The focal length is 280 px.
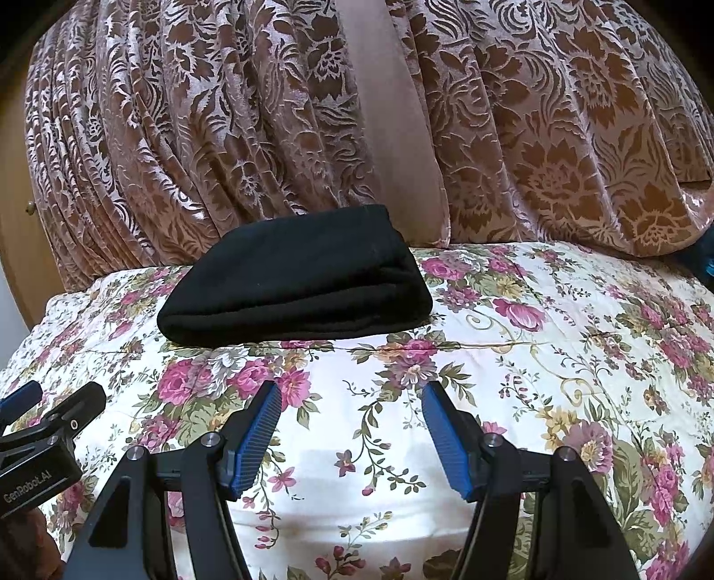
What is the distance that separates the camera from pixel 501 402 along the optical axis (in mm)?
189

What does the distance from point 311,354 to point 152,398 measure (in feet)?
0.571

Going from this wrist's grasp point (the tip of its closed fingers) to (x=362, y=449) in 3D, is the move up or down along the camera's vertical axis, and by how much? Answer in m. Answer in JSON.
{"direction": "down", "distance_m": 0.058}

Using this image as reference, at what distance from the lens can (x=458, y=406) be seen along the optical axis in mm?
192

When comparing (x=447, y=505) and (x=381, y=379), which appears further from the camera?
(x=381, y=379)

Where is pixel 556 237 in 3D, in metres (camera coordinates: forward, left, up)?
(0.461, -0.447, 0.157)

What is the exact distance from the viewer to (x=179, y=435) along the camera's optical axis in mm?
179

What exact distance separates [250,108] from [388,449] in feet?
1.659

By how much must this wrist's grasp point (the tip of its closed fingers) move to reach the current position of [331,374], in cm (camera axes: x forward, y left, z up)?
(10.3, 1.8, -1.9)

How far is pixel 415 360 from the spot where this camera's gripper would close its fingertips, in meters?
0.125

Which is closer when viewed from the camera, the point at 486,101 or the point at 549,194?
the point at 486,101

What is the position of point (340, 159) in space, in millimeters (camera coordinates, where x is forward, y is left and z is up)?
(442, 20, 269)

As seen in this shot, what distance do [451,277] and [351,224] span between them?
15.1 centimetres

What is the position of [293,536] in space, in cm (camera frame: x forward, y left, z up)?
(11.5, 3.3, -13.0)

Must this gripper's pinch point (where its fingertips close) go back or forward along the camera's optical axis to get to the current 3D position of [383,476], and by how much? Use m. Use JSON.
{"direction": "forward", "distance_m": 0.020}

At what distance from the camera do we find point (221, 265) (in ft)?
1.016

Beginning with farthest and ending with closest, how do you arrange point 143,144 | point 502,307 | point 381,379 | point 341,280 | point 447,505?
point 143,144, point 502,307, point 341,280, point 381,379, point 447,505

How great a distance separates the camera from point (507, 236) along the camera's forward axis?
473 mm

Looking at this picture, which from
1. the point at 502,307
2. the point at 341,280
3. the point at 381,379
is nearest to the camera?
the point at 381,379

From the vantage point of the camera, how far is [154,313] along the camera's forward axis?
1.214 ft

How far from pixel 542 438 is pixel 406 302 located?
0.176 meters

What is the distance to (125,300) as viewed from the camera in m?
0.436

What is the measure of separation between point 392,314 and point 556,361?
17.8cm

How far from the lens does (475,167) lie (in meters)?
0.385

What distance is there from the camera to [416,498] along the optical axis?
0.132 metres

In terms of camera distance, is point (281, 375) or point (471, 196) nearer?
point (281, 375)

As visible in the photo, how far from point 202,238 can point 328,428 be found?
0.485m
